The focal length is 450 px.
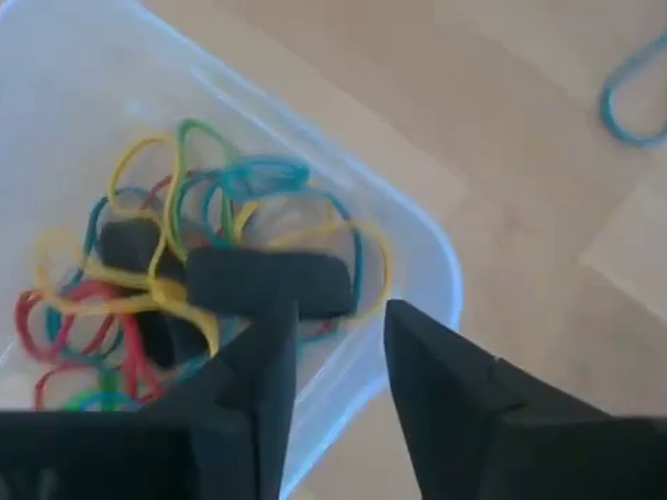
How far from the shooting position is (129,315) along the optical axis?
15.3 centimetres

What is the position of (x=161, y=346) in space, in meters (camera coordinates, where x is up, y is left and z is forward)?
(-0.034, 0.061, 0.155)

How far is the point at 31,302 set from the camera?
0.627ft

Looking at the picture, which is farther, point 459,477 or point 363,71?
point 363,71

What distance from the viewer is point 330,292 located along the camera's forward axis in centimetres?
15.5

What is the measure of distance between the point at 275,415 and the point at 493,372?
1.31 inches

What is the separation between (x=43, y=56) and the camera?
0.19 meters

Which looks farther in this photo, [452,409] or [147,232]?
[147,232]

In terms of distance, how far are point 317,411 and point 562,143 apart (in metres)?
0.14

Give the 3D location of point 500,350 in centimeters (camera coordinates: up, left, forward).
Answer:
(-3.9, -6.4, 17.9)

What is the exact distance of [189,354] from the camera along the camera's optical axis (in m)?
0.15

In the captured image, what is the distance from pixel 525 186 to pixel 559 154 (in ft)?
0.06

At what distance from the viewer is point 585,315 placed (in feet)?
0.58

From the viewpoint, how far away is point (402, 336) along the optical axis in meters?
0.09

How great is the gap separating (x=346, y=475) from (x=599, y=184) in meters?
0.15

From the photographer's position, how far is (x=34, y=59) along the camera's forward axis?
0.20 m

